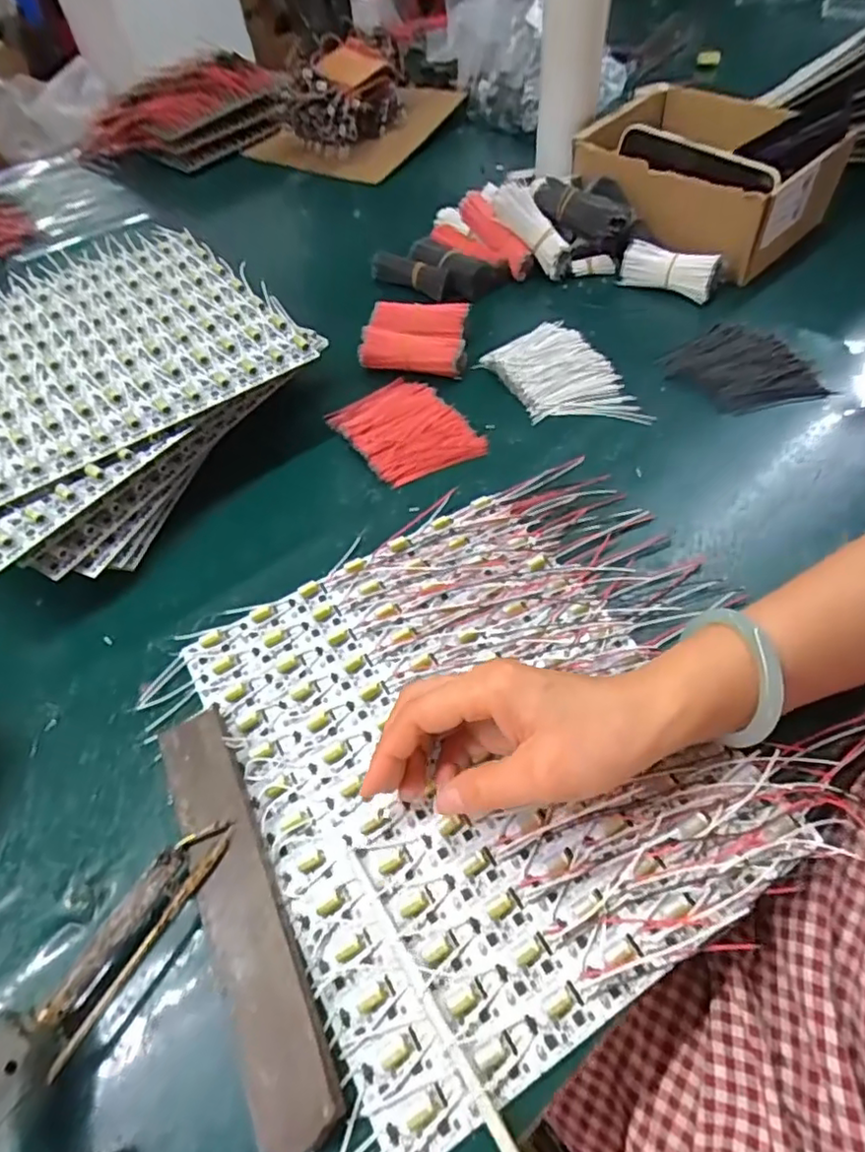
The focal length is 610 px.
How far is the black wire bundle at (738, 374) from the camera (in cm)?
52.0
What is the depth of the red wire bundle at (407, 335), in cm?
56.6
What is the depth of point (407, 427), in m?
0.503
